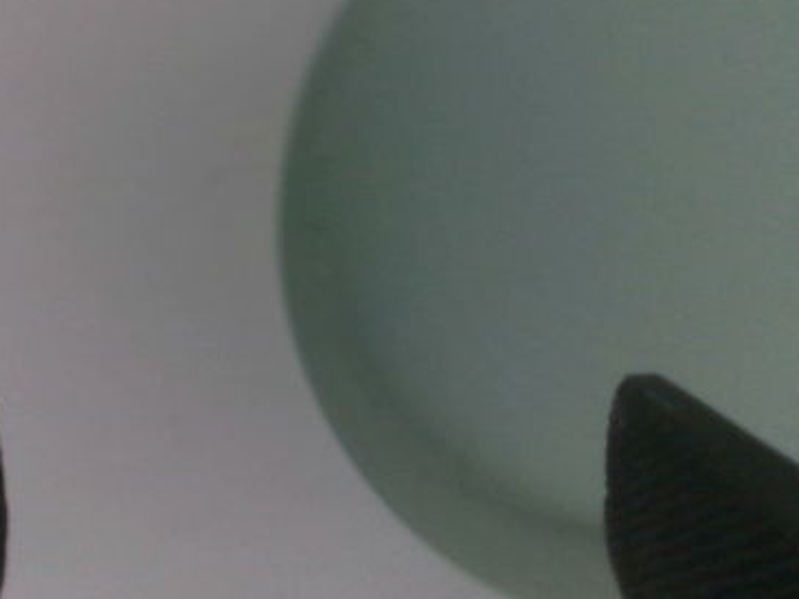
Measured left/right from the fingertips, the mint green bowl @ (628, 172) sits 0.08 m to the right.
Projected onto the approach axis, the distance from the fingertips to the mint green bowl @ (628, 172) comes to 0.13 m.
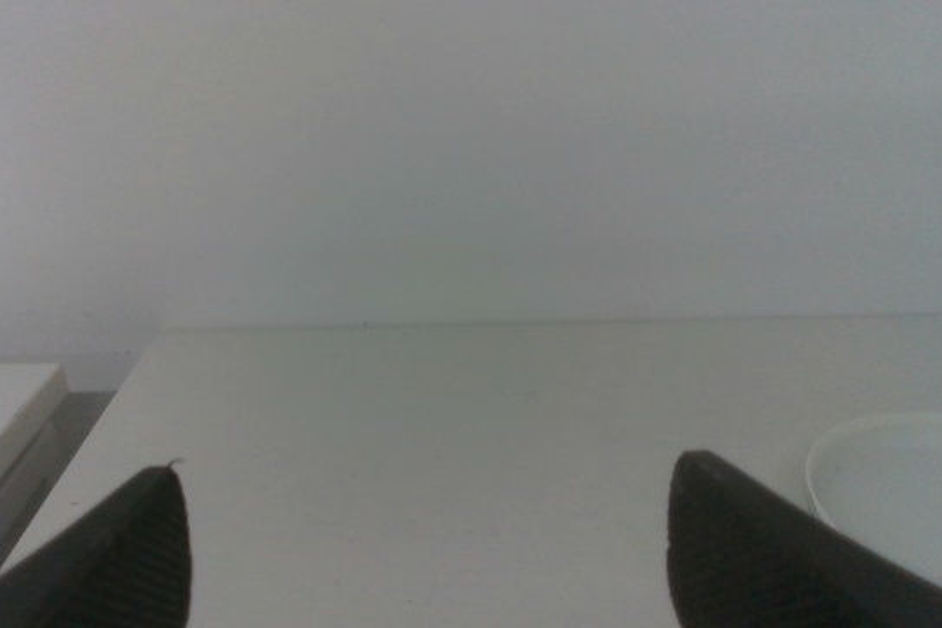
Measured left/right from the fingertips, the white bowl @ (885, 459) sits 0.28 m to the right.
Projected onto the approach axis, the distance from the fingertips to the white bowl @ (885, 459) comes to 0.30 m.
